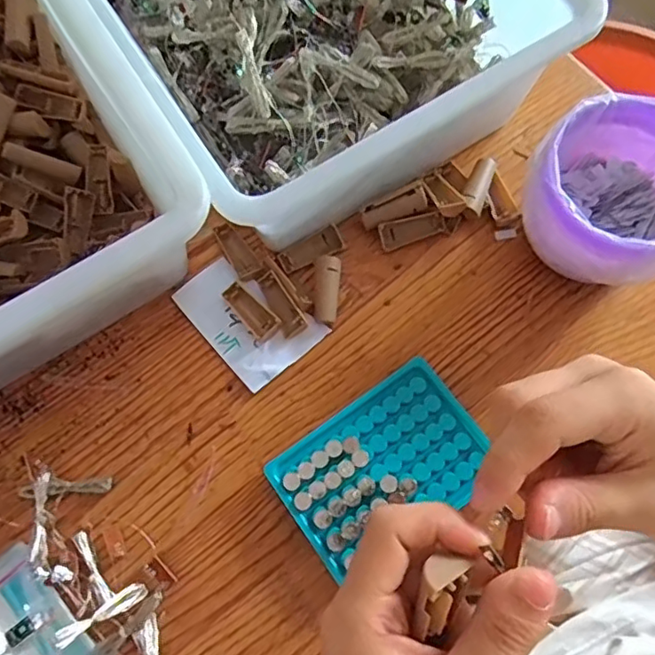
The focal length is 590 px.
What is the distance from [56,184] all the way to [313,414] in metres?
0.25

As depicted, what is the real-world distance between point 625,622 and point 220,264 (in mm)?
362

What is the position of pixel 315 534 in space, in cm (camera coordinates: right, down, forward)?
(-0.8, 13.2, 37.1)

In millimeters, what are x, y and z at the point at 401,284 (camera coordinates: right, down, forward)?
(56, -32, 440)

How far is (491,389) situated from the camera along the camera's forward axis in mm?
414

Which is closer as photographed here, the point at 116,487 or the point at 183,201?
the point at 183,201

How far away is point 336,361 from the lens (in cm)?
42.4

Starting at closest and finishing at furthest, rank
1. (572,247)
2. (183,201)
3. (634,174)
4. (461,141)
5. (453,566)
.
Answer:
(453,566) → (183,201) → (572,247) → (634,174) → (461,141)

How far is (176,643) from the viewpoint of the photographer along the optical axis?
36.9 cm

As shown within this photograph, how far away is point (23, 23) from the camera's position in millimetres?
411

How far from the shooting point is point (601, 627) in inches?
14.61

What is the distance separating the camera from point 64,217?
0.41 metres

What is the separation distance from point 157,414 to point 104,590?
0.382 feet

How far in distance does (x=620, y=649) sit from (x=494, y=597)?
0.749 ft

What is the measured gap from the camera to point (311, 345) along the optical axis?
16.79 inches

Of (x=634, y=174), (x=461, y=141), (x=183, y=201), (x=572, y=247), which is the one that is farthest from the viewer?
(x=461, y=141)

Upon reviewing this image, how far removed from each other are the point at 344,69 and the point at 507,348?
9.15 inches

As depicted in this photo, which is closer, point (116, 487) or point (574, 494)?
point (574, 494)

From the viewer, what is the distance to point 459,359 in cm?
42.4

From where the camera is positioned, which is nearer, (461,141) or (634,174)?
(634,174)

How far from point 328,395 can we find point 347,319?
0.06m

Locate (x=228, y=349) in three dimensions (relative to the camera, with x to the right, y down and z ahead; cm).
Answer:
(-7.2, 1.6, 42.6)

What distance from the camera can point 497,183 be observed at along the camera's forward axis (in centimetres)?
45.5
